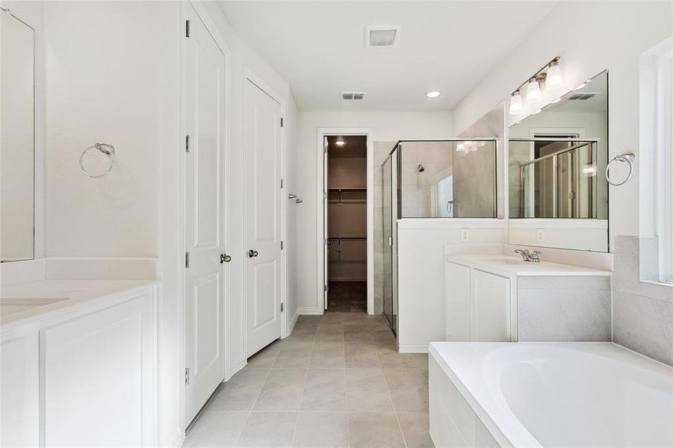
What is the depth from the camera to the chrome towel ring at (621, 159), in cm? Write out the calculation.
Opposite edges: (619, 154), (619, 186)
Actual size across the line of sight ≈ 16.2 cm
Apparent size = 186 − 154 = 32 px
Focal length ≈ 320 px
Depth = focal length × actual size ÷ apparent size = 320 × 16.2 ÷ 32 = 162.0 cm
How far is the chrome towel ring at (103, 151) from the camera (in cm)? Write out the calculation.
Opposite edges: (78, 160), (115, 160)
Actual size across the line of sight ≈ 16.8 cm
Apparent size = 115 − 78 = 37 px
Depth = focal length × actual size ÷ apparent size = 320 × 16.8 ÷ 37 = 145.3 cm
